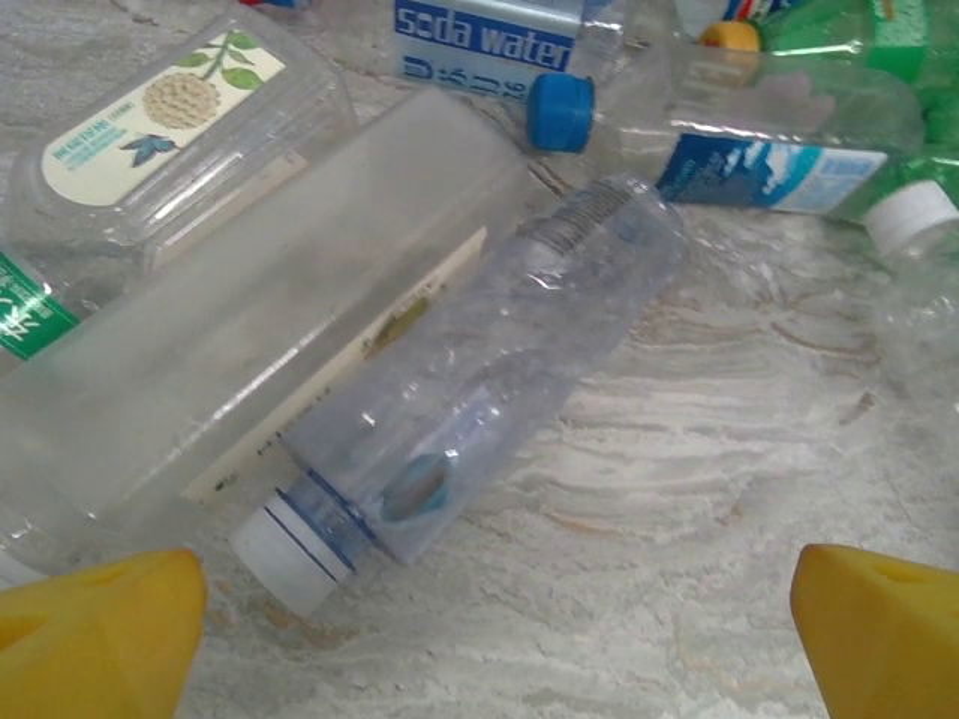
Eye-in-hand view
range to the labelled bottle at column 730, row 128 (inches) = 9
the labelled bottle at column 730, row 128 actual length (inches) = 6
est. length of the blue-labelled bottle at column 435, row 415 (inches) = 7
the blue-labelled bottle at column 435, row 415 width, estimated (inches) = 2
